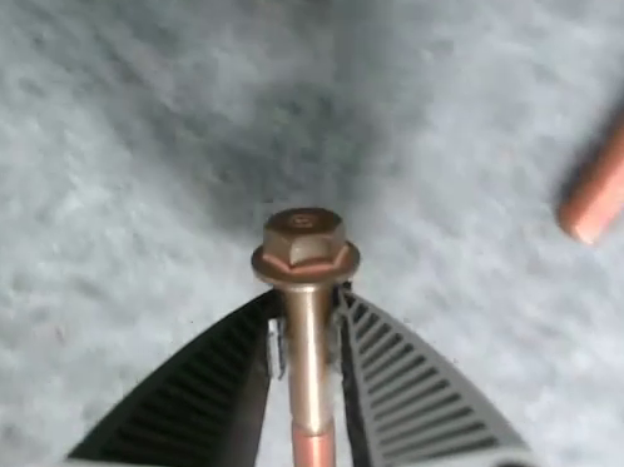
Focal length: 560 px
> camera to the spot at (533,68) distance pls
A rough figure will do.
About 106 mm from the camera.
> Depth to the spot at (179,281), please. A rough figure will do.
The camera is 135 mm from the spot at (179,281).
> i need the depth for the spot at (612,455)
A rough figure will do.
It's 161 mm away.
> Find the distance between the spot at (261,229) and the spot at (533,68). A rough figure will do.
That's roughly 64 mm.
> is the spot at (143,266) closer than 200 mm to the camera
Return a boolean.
True
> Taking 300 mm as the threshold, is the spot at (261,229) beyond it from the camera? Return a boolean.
False
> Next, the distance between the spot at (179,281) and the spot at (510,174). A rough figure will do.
Close to 79 mm.
